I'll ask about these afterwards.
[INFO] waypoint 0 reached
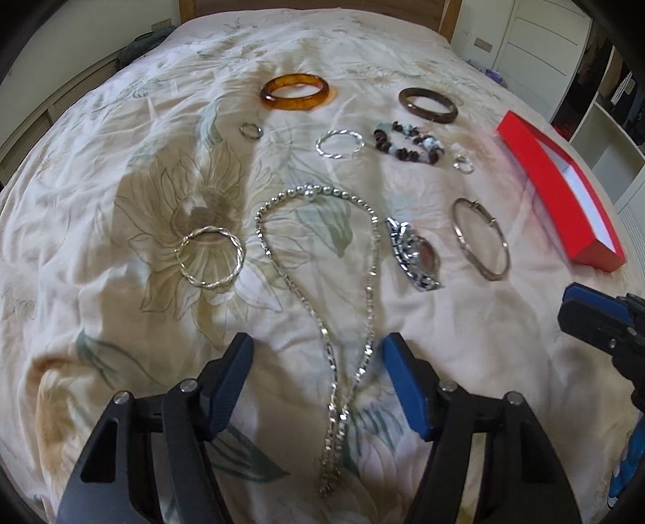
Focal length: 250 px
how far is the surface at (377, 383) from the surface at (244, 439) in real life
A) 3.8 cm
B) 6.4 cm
B
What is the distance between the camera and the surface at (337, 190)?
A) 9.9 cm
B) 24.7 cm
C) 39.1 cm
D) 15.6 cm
D
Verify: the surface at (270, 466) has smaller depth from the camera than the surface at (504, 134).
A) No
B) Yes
B
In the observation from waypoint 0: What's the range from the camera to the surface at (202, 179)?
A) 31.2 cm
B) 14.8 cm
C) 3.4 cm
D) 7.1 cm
B
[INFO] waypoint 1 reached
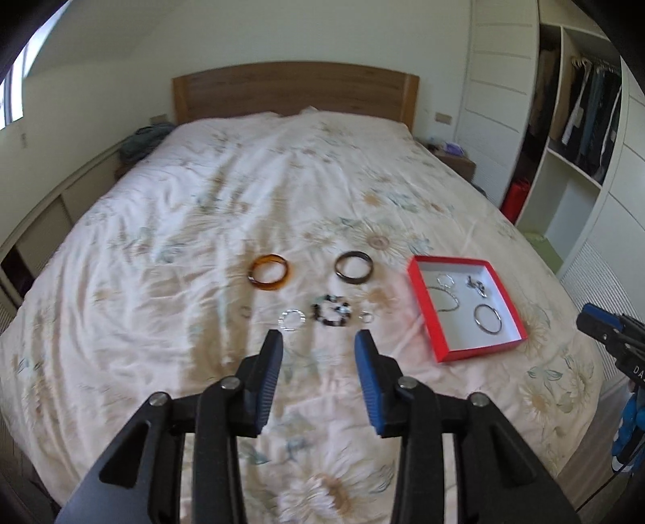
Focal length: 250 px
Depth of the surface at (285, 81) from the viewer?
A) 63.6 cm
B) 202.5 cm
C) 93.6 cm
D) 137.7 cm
D
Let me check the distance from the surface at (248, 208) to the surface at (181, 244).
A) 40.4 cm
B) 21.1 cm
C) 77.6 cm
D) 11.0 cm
B
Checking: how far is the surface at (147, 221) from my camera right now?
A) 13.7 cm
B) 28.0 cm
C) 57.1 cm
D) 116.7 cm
C
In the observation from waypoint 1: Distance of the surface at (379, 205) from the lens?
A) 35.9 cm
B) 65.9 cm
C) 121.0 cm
B
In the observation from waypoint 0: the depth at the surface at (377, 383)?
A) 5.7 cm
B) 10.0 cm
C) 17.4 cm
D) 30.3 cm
B
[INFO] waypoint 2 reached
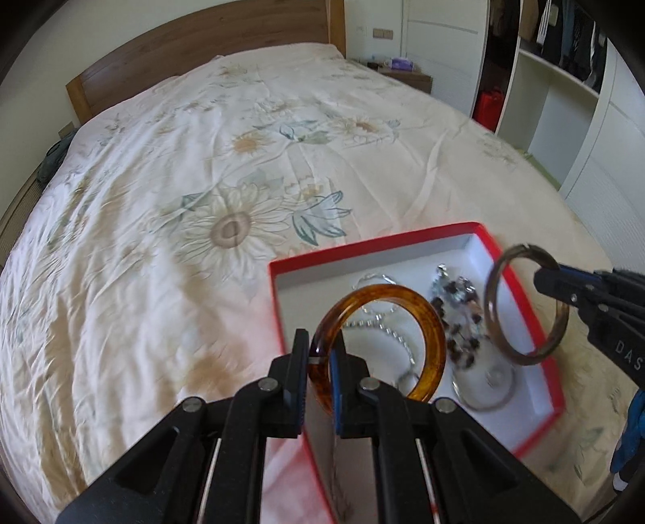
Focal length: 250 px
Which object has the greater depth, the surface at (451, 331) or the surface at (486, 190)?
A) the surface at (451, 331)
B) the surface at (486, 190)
B
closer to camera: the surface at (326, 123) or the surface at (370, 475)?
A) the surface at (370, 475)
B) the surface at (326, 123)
A
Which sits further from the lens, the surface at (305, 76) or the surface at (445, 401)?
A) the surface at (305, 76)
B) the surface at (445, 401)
A
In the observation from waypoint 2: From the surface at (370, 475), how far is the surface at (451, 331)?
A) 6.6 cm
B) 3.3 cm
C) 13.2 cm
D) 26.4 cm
C
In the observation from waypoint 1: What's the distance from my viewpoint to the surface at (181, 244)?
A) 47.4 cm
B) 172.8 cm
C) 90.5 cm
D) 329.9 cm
A
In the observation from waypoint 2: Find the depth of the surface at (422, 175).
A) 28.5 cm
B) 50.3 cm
A
